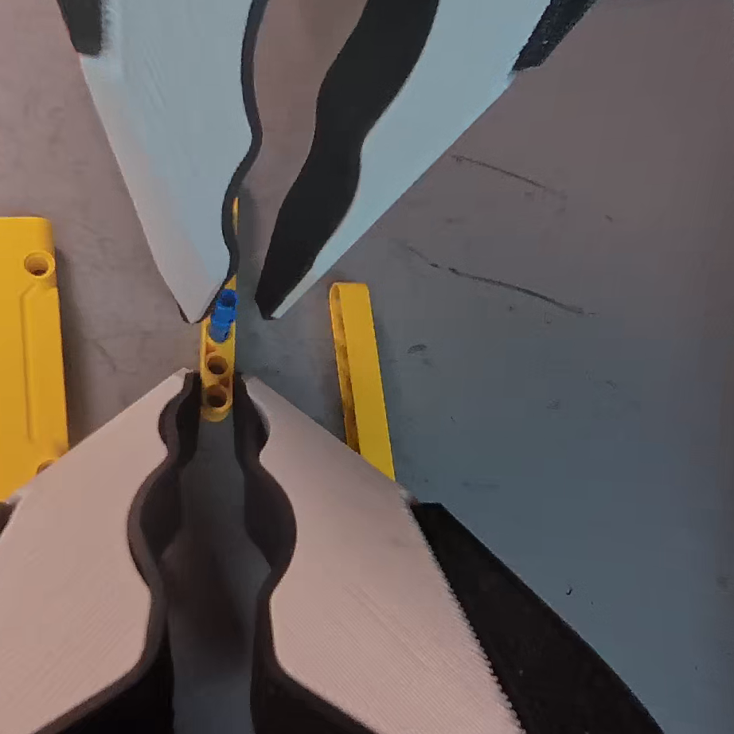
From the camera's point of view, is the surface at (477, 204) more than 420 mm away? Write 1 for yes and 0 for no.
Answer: 0
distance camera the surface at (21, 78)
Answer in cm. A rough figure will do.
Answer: 16 cm
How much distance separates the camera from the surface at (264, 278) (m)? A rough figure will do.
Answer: 0.14 m
